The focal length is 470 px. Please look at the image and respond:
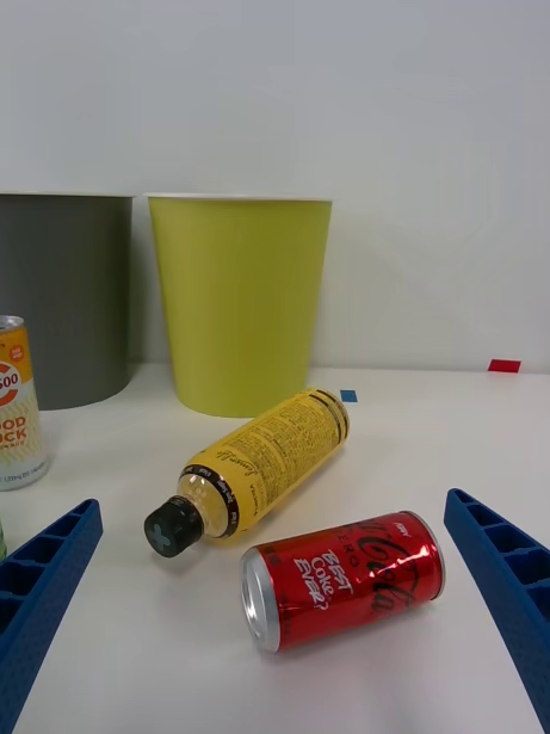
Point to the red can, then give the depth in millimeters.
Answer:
[344,579], 239 millimeters

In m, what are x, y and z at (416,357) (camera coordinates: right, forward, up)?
(0.202, 0.668, 0.014)

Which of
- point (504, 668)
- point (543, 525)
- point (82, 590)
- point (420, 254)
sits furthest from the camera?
point (420, 254)

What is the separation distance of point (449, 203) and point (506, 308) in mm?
166

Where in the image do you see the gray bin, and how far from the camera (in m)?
[55,300], 0.477 m

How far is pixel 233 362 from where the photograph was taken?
49.1cm

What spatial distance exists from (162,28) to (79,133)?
154 millimetres

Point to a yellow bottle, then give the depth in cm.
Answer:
(261, 463), 32.2 cm

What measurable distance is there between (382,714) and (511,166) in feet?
1.954

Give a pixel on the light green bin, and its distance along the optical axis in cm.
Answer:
[240, 304], 46.4 cm

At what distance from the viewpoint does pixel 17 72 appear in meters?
0.548

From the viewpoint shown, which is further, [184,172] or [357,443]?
[184,172]

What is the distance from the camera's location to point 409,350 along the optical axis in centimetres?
66.4

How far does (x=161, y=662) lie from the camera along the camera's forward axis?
0.239m

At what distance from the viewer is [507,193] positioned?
58.6cm

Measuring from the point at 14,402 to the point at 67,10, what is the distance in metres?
0.464

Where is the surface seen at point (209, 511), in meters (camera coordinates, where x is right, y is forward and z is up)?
(-0.042, 0.298, -0.092)

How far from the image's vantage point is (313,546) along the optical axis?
0.816 ft

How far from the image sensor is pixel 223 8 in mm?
522

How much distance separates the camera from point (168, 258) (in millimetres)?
470

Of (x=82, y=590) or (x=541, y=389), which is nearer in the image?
(x=82, y=590)
